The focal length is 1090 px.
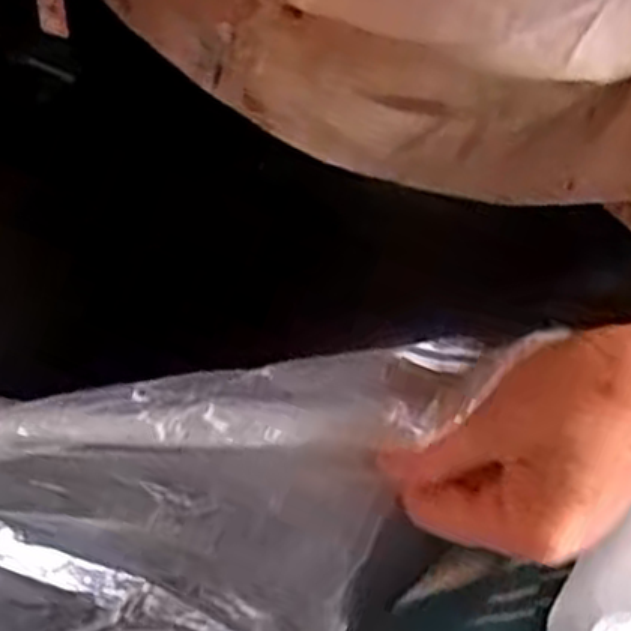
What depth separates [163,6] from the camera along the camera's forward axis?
426 mm

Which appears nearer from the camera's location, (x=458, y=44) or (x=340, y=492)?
(x=458, y=44)

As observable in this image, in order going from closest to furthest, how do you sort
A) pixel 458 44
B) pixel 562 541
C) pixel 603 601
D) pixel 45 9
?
1. pixel 458 44
2. pixel 562 541
3. pixel 45 9
4. pixel 603 601

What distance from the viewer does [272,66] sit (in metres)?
0.42

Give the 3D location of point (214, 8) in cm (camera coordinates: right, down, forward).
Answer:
(-3.8, -11.5, 41.5)

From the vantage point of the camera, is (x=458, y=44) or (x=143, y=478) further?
(x=143, y=478)

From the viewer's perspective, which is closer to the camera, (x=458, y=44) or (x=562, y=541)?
(x=458, y=44)

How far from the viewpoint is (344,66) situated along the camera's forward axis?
405 millimetres

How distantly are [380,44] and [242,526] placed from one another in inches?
7.31

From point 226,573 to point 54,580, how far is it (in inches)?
2.67

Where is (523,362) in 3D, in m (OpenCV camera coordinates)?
(0.075, 0.017, 0.394)

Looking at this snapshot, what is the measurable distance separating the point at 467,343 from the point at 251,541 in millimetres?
115

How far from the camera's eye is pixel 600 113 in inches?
16.86

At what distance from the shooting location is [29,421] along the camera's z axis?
373mm

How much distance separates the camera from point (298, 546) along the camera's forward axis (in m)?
0.42

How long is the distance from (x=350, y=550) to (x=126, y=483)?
95 millimetres

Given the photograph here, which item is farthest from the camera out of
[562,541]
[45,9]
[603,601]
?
[603,601]

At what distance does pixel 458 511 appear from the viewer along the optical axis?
1.308 ft

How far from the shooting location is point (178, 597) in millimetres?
439

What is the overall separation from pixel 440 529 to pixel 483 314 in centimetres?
14.2

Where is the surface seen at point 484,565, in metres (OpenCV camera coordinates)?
(0.086, 0.127, 0.548)

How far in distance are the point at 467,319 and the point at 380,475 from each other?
0.453 feet

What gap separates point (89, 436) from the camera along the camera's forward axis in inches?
14.85
